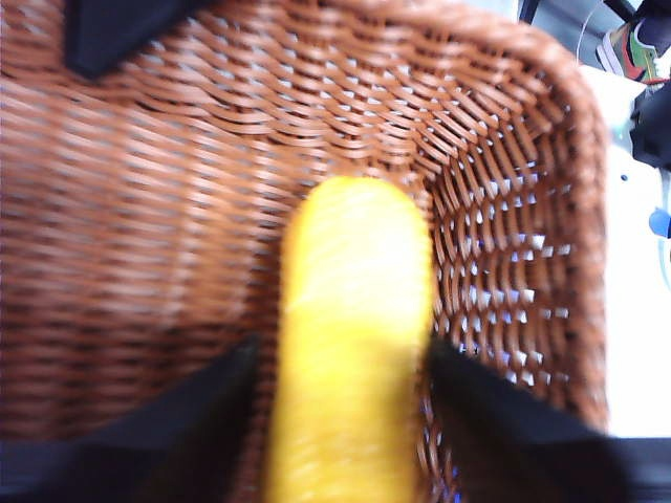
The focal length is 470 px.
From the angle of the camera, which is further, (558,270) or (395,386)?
(558,270)

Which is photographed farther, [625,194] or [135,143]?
[625,194]

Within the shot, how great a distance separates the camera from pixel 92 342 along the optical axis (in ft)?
0.485

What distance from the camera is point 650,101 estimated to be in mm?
311

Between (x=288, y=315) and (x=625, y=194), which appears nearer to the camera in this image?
(x=288, y=315)

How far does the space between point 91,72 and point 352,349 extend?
11.1 centimetres

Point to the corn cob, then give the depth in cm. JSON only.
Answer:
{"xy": [350, 325], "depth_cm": 11.8}

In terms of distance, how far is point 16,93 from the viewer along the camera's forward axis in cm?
15.3

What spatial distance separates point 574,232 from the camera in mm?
139

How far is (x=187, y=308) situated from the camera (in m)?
0.161

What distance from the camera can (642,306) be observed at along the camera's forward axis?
11.43 inches

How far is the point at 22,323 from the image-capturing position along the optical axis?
14.1cm

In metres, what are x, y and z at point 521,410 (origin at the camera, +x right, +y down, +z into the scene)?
(0.033, 0.029, 0.088)

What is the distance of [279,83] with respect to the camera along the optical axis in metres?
0.160

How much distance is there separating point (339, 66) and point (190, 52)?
1.81 inches

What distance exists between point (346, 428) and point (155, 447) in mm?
48

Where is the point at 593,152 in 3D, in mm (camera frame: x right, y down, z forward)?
(72, -29, 138)

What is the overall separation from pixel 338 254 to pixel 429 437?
81mm
